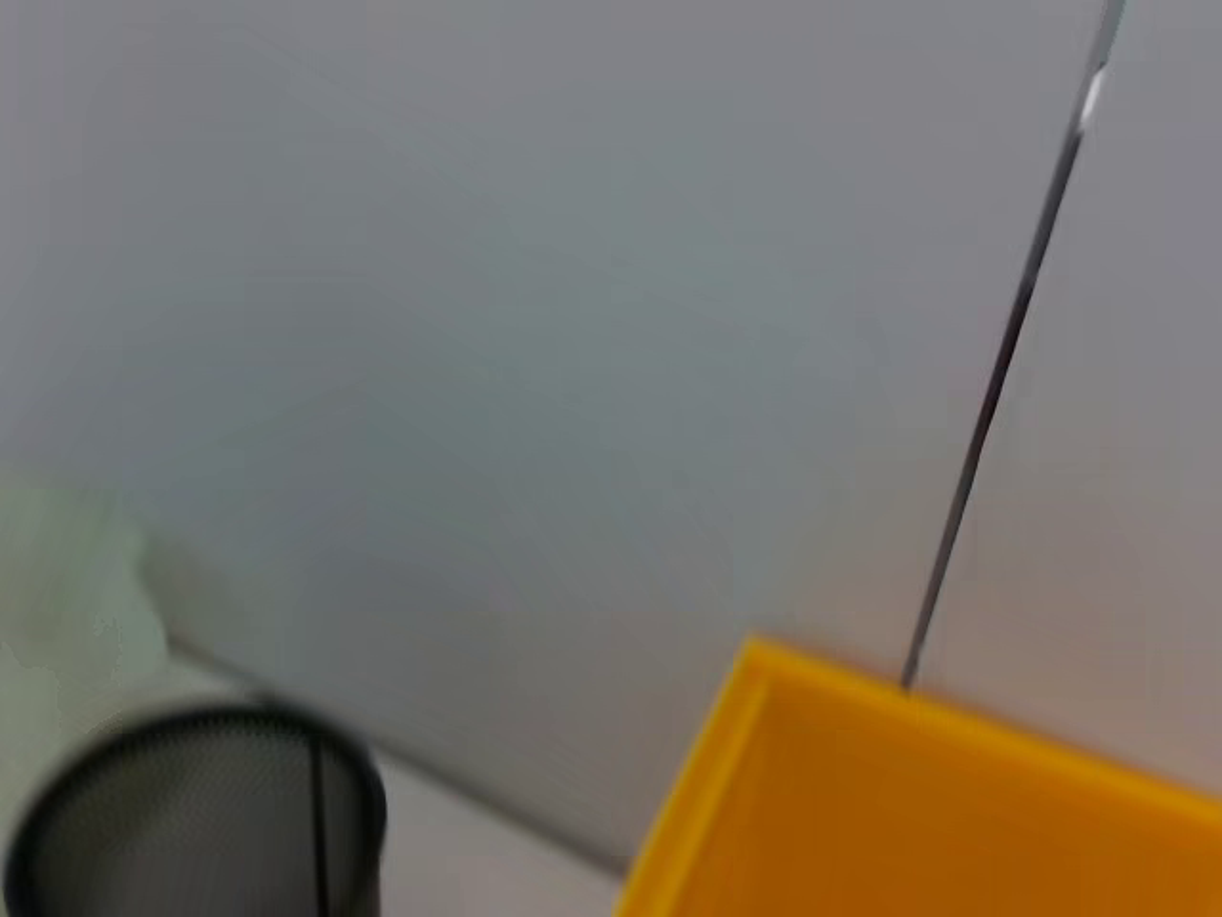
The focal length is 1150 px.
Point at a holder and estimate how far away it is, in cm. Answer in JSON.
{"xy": [193, 812], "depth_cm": 29.4}
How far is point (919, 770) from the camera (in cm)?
29.9
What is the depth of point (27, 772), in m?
0.382
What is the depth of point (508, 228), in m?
0.302
